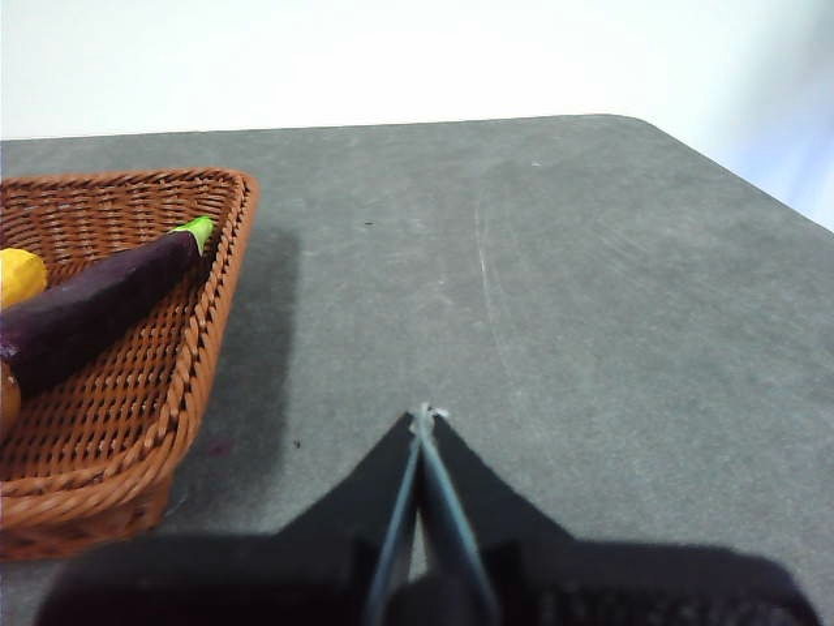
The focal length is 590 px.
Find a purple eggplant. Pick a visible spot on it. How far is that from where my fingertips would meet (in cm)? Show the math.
Where the fingertips would meet: at (426, 424), depth ~ 13.4 cm
Purple eggplant: at (54, 333), depth ~ 27.8 cm
Forward = object depth - fingertip depth = 27.8 - 13.4 = 14.4 cm
Right of the fingertips ~ -17.5 cm
Down from the fingertips ~ -1.6 cm
Distance = sqrt(forward**2 + right**2 + down**2) = sqrt(14.4**2 + (-17.5)**2 + (-1.6)**2) = 22.7 cm
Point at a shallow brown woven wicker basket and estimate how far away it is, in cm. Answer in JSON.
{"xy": [94, 449], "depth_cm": 26.7}
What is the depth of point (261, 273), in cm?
41.5
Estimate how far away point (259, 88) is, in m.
0.674
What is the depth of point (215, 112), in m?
0.680
